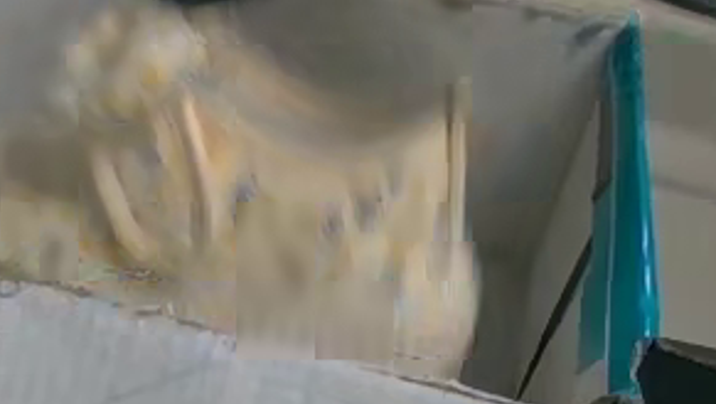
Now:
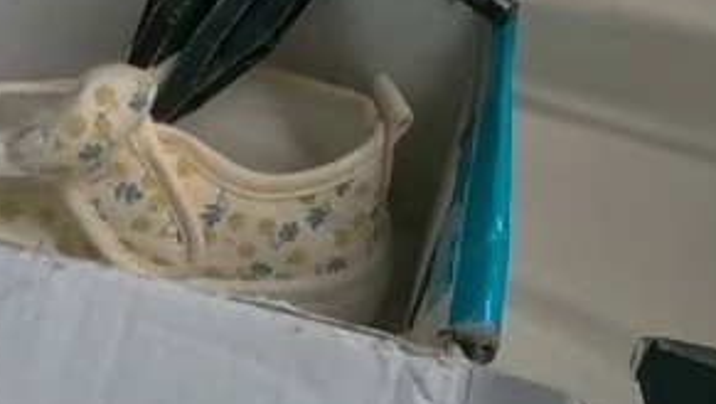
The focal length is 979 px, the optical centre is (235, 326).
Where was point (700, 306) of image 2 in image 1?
out of view
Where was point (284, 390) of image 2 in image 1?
out of view
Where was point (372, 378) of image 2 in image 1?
out of view
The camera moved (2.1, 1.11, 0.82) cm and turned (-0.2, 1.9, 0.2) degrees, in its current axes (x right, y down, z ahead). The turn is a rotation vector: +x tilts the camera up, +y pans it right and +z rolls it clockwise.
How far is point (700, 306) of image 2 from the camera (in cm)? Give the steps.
Same point in image 1: out of view, so can't triangulate
Depth ≈ 30.5 cm
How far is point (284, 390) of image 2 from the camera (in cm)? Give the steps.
Same point in image 1: out of view, so can't triangulate
Depth ≈ 13.8 cm
